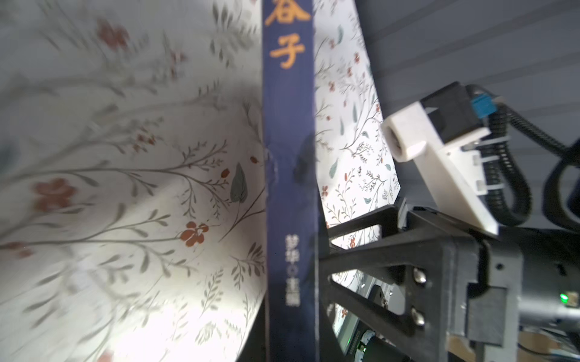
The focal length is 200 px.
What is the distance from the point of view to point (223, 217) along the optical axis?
169 mm

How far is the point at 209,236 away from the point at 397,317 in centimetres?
13.5

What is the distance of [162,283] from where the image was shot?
0.453 ft

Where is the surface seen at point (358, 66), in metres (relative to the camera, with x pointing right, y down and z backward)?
(0.110, -0.173, -0.327)

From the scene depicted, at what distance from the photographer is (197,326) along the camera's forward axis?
15.4 cm

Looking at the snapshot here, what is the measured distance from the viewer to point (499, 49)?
269mm

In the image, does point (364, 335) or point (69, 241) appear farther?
point (364, 335)

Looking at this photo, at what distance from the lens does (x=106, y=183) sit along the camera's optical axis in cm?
11.8

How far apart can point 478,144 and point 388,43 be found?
298mm

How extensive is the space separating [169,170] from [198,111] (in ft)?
0.15

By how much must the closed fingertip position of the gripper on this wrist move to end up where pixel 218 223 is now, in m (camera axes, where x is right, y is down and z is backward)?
(-0.058, -0.018, -0.070)

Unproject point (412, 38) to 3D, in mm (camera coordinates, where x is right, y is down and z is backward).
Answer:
(191, -208, -316)

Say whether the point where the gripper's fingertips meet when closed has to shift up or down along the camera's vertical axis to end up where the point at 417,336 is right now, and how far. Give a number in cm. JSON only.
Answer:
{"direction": "down", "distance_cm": 2.1}

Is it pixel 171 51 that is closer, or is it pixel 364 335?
pixel 171 51

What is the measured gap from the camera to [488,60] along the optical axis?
0.28 m

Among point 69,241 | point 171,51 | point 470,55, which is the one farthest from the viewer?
point 470,55

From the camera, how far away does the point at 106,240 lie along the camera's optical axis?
118 millimetres

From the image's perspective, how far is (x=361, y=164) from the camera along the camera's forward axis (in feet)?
1.10

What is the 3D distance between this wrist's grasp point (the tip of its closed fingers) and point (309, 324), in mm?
46

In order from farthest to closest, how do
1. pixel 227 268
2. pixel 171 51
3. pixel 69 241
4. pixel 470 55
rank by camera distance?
pixel 470 55 → pixel 227 268 → pixel 171 51 → pixel 69 241

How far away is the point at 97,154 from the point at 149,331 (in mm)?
110

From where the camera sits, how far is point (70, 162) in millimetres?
108

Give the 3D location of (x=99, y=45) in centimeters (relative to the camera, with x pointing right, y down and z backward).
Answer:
(-10.9, -7.3, -11.6)

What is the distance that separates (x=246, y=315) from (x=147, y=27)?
221mm

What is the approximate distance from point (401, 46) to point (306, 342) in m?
0.41

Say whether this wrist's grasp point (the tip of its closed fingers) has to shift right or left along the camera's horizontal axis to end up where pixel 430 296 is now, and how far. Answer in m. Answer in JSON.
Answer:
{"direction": "right", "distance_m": 0.066}
